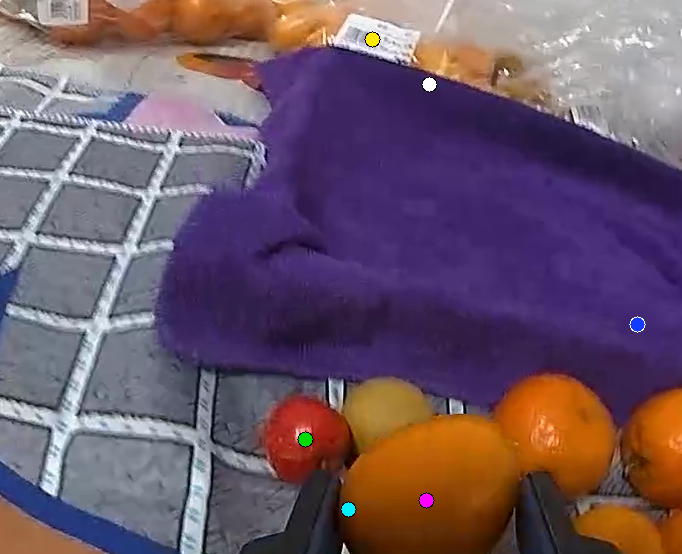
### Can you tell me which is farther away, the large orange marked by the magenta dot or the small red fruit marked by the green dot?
the small red fruit

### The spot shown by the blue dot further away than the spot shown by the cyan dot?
yes

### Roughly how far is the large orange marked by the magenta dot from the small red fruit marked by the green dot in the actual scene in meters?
~0.062 m

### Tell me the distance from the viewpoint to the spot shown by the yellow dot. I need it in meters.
~0.386 m

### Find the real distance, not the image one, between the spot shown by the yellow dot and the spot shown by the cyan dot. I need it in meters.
~0.346 m

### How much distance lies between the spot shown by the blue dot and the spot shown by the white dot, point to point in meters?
~0.180 m

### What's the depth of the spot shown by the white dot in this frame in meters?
~0.343 m

